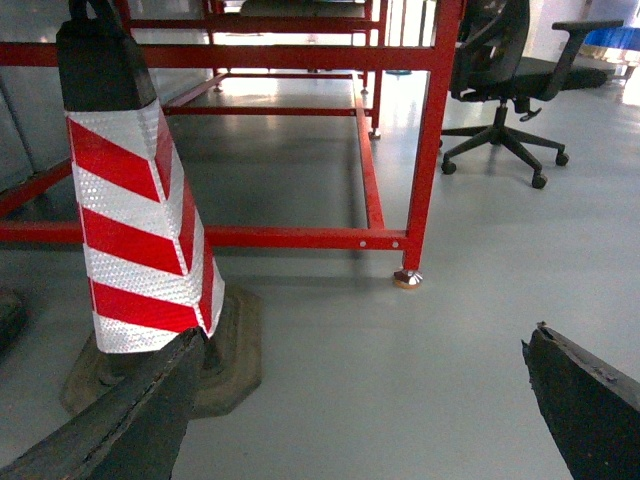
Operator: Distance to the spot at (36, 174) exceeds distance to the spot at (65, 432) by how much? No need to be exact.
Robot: roughly 141 centimetres
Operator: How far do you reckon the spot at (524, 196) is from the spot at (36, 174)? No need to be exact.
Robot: roughly 186 centimetres
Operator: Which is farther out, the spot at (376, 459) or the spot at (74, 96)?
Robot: the spot at (376, 459)
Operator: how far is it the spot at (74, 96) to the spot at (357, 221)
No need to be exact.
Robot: roughly 95 centimetres
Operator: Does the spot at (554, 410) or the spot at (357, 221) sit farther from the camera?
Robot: the spot at (357, 221)
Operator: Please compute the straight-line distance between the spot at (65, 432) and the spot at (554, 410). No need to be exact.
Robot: roughly 10 centimetres
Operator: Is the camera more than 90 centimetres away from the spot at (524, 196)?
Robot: yes
